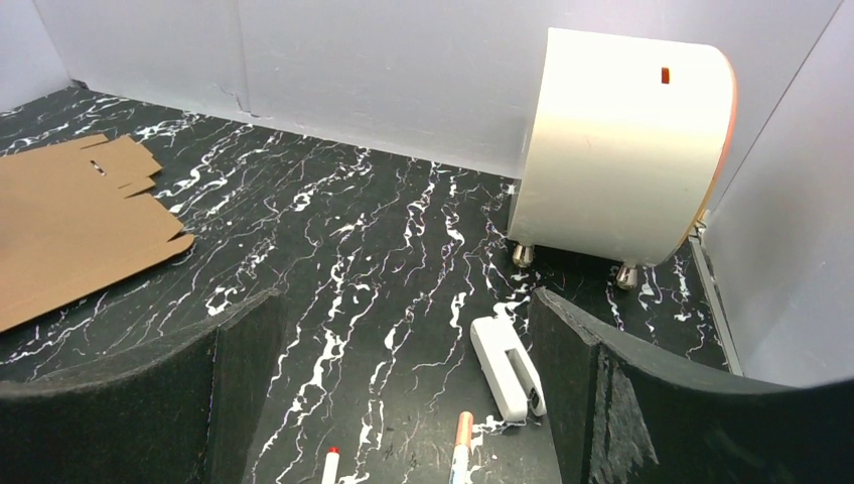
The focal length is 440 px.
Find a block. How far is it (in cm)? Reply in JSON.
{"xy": [510, 368], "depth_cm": 39.5}
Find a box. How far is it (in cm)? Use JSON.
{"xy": [69, 222], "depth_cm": 53.0}
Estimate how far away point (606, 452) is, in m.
0.088
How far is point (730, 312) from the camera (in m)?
0.554
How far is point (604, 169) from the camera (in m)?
0.402
